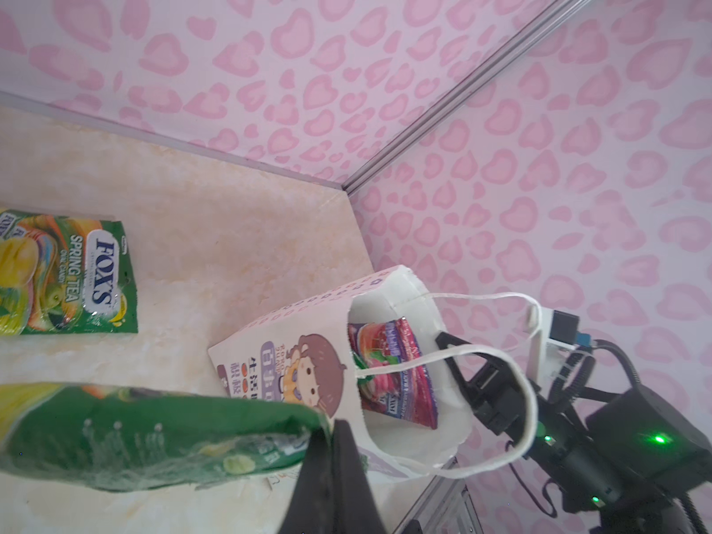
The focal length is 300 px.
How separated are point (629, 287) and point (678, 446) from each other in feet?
1.274

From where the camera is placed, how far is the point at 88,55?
1.179 ft

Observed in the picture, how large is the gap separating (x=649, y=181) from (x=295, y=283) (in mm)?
650

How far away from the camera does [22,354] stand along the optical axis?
27.2 cm

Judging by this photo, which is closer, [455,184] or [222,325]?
[222,325]

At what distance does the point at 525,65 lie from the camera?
65.7 centimetres

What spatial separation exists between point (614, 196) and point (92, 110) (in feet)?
2.934

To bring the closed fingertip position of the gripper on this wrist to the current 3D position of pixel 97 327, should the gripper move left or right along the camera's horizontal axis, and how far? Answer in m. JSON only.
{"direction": "left", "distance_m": 0.289}

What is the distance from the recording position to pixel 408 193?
2.712 ft

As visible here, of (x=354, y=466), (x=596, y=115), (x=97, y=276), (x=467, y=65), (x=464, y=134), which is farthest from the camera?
(x=464, y=134)

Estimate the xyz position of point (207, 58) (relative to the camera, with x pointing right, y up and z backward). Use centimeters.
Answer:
(-22.4, 29.2, -42.8)

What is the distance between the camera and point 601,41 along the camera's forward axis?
1.931ft

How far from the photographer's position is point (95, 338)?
0.321 metres

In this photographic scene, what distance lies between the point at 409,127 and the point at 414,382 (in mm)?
631

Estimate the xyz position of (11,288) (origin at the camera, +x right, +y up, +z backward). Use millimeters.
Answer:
(-341, -20, -264)

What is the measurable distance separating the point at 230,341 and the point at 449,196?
60.8 centimetres

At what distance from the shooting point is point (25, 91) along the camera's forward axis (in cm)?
36.1

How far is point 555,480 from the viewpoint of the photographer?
33.4 centimetres

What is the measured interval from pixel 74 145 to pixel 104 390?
47.3 centimetres

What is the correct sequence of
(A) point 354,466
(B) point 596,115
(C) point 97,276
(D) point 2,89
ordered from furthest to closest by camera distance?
(B) point 596,115 → (D) point 2,89 → (C) point 97,276 → (A) point 354,466

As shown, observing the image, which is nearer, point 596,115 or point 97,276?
point 97,276

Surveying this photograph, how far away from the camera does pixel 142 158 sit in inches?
17.52

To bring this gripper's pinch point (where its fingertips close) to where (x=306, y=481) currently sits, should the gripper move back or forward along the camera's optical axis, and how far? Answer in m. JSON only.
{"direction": "back", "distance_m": 0.026}

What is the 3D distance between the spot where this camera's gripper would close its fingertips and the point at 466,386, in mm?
313

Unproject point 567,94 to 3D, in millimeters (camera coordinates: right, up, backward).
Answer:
(408, 315, -621)

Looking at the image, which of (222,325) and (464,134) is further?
(464,134)

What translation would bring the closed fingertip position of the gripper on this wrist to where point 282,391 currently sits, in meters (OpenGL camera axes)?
(-0.065, -0.066, -0.199)
